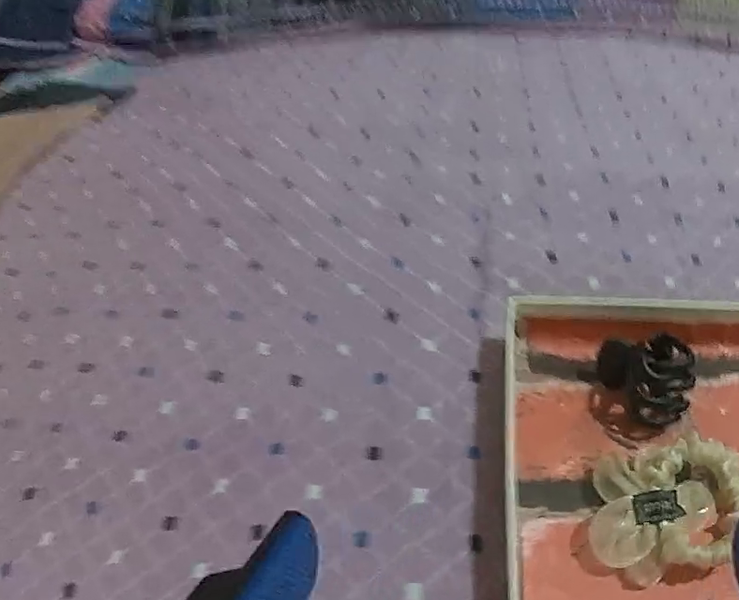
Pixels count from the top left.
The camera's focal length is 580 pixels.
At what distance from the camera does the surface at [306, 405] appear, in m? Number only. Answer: 0.325
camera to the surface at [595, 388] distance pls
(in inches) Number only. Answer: 11.8
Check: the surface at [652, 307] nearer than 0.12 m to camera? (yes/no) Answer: No.
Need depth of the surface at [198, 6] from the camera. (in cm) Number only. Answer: 83.5
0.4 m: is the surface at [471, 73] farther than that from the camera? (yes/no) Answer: Yes.
